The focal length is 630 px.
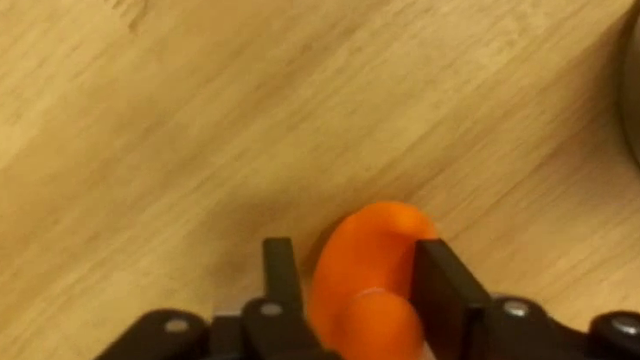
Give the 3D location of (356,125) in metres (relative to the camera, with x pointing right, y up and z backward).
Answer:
(0.010, 0.016, -0.190)

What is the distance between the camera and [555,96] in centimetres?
19.7

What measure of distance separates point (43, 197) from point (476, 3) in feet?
0.45

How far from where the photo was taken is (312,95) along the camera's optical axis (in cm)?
18.7

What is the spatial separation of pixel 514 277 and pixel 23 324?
15.5 cm

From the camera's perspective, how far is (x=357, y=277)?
17.4cm

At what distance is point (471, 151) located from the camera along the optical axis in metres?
0.20

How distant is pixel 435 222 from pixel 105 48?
0.11 m

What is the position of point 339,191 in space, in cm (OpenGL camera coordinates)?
(0.6, -0.4, -19.4)

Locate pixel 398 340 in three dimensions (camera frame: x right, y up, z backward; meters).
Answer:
(0.020, -0.041, -0.162)

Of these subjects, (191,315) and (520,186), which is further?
(520,186)

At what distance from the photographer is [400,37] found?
0.615ft

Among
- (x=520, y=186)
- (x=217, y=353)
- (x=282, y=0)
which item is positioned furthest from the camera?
(x=520, y=186)

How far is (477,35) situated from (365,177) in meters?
0.05

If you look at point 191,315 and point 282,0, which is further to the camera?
point 282,0

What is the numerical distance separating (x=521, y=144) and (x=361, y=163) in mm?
48

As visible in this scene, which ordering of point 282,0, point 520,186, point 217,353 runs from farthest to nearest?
point 520,186
point 282,0
point 217,353

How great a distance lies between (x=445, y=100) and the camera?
193mm

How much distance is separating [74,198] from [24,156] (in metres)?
0.02

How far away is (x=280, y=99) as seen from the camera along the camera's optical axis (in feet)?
0.61

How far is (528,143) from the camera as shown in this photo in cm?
19.9

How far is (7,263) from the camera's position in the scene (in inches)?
7.22
